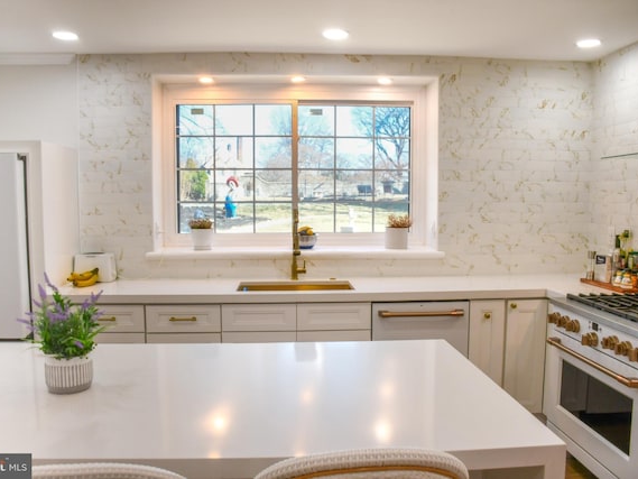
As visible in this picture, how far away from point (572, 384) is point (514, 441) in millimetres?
1730

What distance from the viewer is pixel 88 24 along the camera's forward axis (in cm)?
257

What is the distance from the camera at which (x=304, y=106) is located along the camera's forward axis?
3.46m

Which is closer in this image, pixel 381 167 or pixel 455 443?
pixel 455 443

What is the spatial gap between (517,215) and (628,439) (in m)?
1.63

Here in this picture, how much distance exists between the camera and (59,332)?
126 centimetres

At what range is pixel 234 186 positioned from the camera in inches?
136

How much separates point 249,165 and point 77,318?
2.29 m

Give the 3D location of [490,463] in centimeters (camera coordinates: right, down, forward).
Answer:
(36, 47, 101)

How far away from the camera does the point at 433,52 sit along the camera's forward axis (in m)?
3.12

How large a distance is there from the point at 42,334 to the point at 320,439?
31.1 inches

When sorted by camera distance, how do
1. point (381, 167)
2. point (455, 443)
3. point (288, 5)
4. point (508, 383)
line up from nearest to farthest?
point (455, 443), point (288, 5), point (508, 383), point (381, 167)

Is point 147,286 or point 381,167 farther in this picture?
point 381,167

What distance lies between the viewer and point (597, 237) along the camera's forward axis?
3314 millimetres

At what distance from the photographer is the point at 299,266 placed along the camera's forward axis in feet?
10.8

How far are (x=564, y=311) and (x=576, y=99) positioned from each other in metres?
1.60

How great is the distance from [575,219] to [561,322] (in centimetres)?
114

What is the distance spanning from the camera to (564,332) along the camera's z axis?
8.39ft

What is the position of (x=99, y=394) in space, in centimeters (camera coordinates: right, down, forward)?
(-59, 42, 129)

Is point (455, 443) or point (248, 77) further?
point (248, 77)

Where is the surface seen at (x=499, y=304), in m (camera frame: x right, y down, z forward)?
(1.05, 0.38, 2.82)

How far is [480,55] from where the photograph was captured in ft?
10.5

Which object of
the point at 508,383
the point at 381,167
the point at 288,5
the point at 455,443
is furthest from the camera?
the point at 381,167
